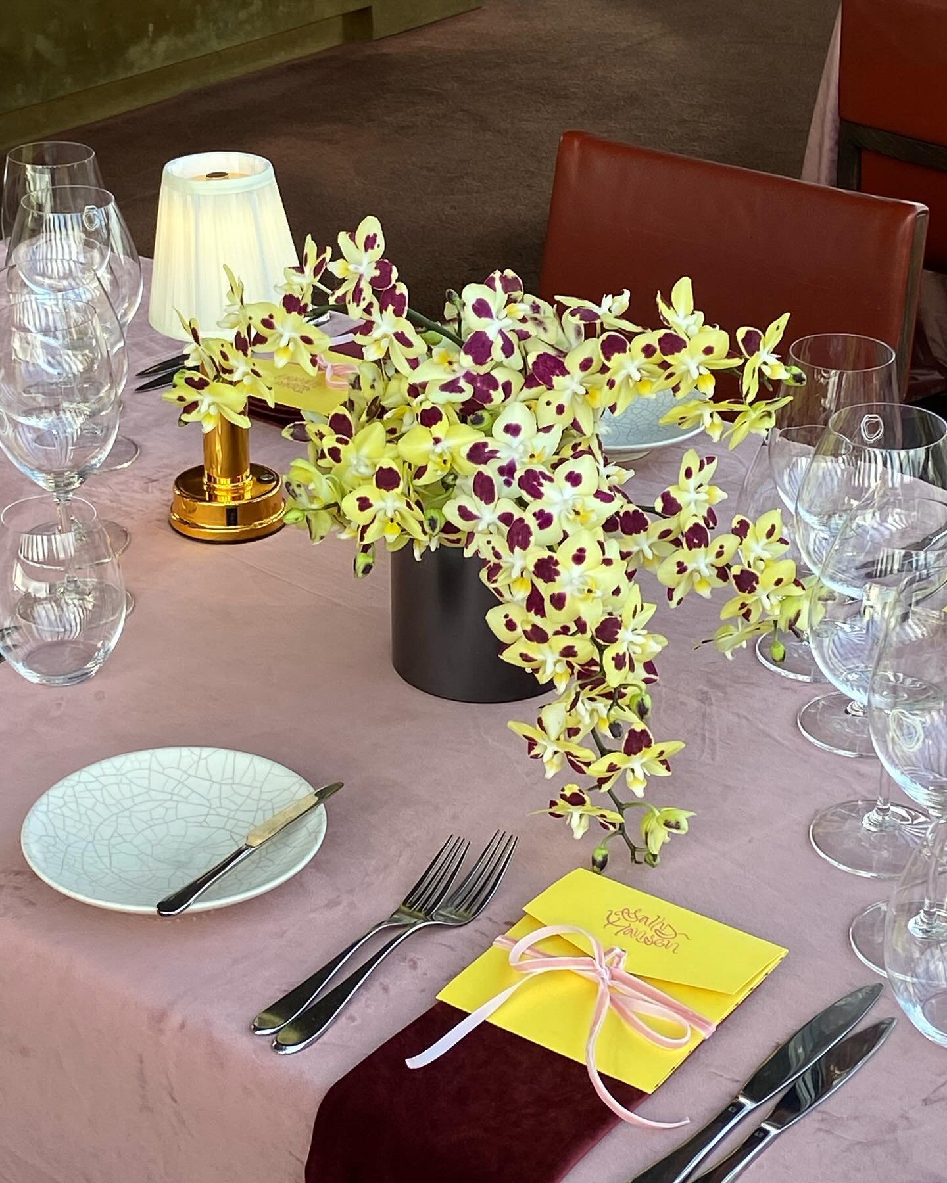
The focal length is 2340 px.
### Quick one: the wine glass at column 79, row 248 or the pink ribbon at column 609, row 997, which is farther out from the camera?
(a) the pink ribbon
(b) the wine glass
(b) the wine glass

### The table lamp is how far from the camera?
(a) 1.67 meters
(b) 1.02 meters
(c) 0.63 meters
(a) 1.67 meters

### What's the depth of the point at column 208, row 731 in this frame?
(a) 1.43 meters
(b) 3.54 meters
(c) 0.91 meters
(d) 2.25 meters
(a) 1.43 meters

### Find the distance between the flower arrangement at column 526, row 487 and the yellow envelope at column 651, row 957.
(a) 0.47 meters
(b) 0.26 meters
(b) 0.26 meters

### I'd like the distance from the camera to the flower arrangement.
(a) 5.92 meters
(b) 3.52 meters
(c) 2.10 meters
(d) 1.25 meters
(d) 1.25 meters

